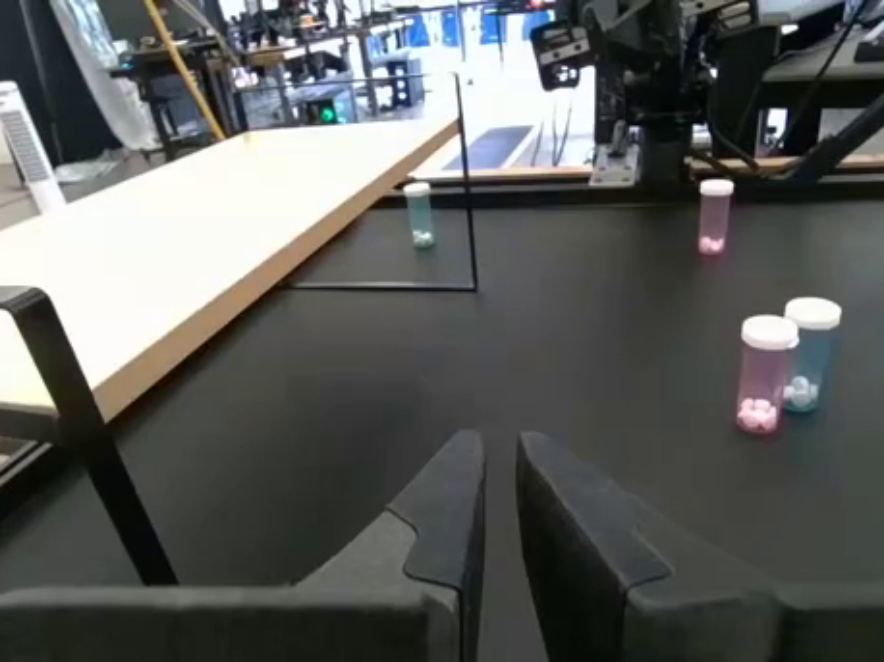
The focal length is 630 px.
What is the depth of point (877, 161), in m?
0.669
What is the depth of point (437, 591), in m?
0.056
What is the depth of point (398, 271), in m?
0.617
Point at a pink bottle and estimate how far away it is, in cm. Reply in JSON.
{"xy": [767, 331], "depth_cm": 32.5}
